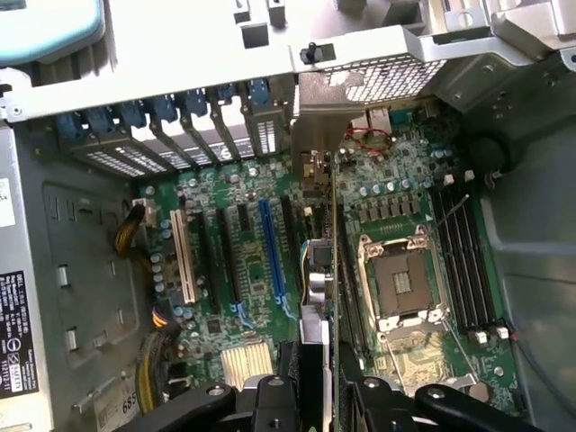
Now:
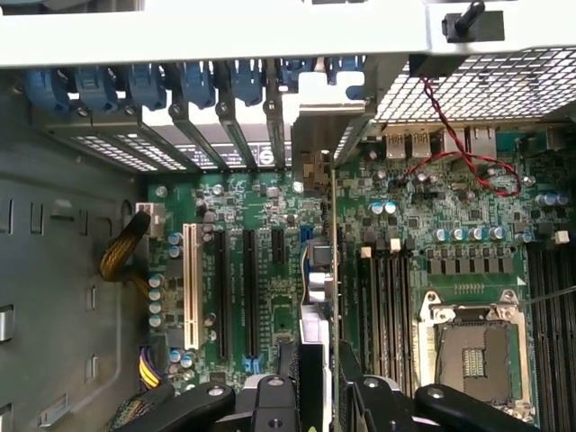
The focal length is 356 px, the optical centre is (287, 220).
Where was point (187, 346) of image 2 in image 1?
[187, 301]
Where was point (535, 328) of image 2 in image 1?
[443, 249]
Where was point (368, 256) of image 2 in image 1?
[310, 213]
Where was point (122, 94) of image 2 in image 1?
[117, 121]
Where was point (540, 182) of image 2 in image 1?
[432, 142]
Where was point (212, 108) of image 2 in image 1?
[177, 121]
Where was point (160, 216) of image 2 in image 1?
[152, 208]
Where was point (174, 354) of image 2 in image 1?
[177, 309]
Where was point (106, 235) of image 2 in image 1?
[114, 225]
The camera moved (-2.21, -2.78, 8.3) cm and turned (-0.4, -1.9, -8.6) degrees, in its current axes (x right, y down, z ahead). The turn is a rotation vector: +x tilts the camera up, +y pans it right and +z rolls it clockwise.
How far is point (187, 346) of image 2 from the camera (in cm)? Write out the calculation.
In image 1: (187, 301)
Lens distortion: small
Corrected for the turn = (187, 301) rotated by (0.4, 1.9, 8.6) degrees = (189, 283)
Shift in y = 283 − 346 = -63 px
Pixels from centre = 283 − 220 = 63 px
Depth = (focal length × move down − pixels from centre × move ahead) / shift = (356 × (-2.78) − 63 × 8.3) / (-63) = (-989.68 − 522.9) / (-63) = -1512.58 / (-63) = 24.0 cm
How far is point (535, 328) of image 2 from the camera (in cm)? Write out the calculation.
In image 1: (443, 249)
Lens distortion: small
Corrected for the turn = (443, 249) rotated by (0.4, 1.9, 8.6) degrees = (451, 271)
Shift in x = 451 − 535 = -84 px
Pixels from centre = 451 − 287 = 164 px
Depth = (focal length × move right − pixels from centre × move ahead) / shift = (356 × (-2.21) − 164 × 8.3) / (-84) = (-786.76 − 1361.2) / (-84) = -2147.96 / (-84) = 25.6 cm
